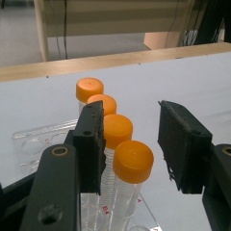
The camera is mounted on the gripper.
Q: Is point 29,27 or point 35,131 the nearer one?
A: point 35,131
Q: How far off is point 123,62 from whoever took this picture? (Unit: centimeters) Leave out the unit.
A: 50.3
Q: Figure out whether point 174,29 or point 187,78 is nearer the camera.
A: point 187,78
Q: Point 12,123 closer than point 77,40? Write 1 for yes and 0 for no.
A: 1
